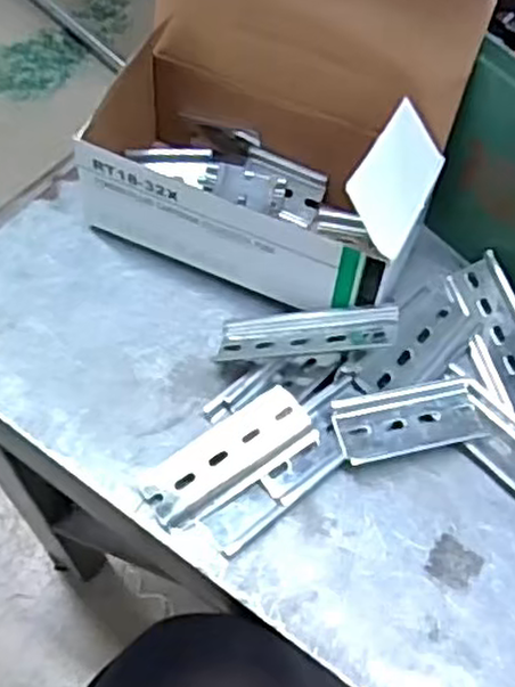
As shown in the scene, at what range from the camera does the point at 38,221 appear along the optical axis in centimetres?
49.5

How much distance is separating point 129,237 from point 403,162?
169mm

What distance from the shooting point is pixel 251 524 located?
0.400 metres

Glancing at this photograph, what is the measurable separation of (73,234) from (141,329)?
0.081 metres

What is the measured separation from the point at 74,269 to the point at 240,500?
0.176 m

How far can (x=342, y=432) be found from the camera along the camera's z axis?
41.9cm

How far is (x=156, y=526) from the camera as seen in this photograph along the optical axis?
39.8 cm

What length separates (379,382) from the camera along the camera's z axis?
438 mm

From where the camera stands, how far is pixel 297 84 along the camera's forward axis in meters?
0.467

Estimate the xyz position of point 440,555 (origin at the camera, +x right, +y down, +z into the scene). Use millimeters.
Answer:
(92, 106, 397)

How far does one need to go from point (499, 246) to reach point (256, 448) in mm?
194

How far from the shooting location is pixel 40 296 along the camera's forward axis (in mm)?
469

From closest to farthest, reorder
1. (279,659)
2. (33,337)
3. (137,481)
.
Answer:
(279,659) → (137,481) → (33,337)

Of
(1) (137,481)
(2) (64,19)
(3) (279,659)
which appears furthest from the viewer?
(2) (64,19)

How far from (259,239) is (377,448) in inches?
5.03

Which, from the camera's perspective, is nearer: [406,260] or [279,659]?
[279,659]

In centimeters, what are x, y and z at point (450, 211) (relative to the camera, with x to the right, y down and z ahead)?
(11.7, -8.0, 48.5)

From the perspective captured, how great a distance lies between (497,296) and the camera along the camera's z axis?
1.549 ft

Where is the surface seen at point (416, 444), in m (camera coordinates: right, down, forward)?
(0.083, 0.053, 0.417)

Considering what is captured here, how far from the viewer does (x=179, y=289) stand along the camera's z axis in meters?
0.477

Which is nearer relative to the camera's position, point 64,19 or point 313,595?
point 313,595

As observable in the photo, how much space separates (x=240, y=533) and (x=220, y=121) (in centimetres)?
25.4

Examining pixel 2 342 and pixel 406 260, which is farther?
pixel 406 260
